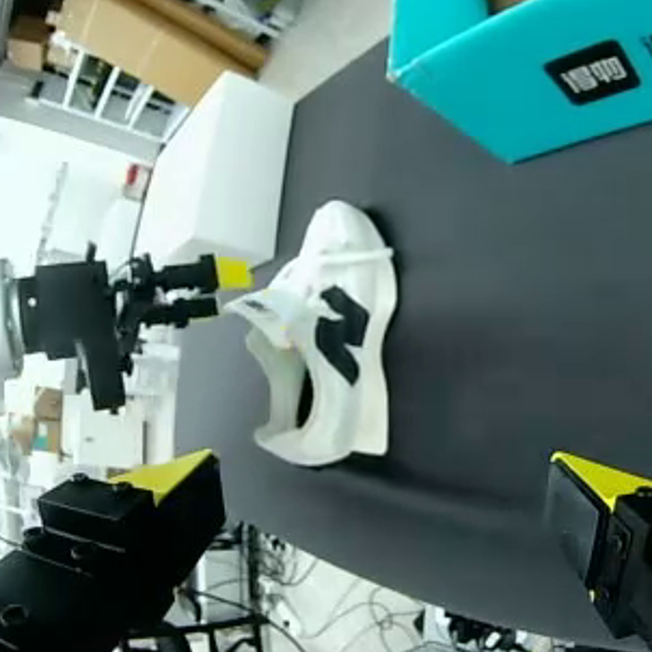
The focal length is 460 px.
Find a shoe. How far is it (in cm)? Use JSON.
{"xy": [320, 320], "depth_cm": 43.7}
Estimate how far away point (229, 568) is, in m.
1.738
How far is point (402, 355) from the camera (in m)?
0.454
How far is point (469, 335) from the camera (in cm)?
40.0
